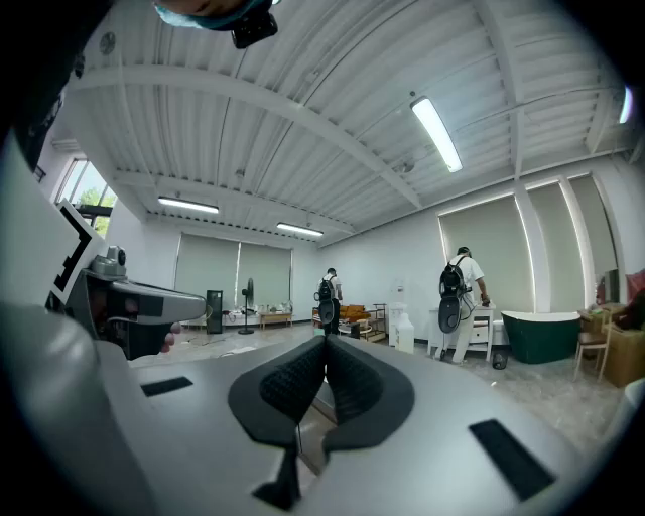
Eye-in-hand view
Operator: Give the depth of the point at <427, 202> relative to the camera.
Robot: About 277.9 centimeters
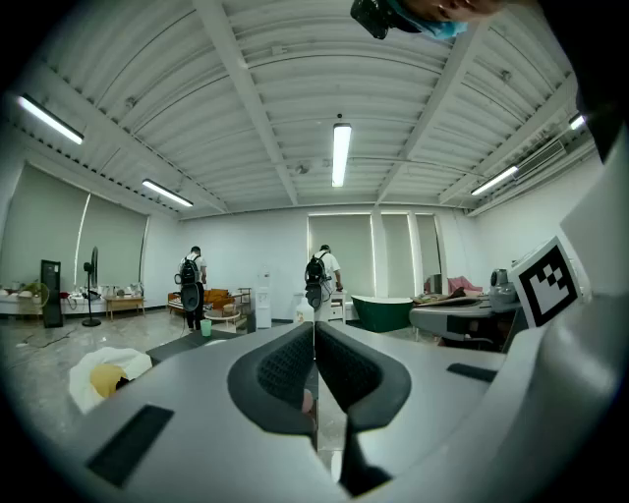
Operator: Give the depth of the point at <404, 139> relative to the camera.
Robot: About 177.2 centimeters
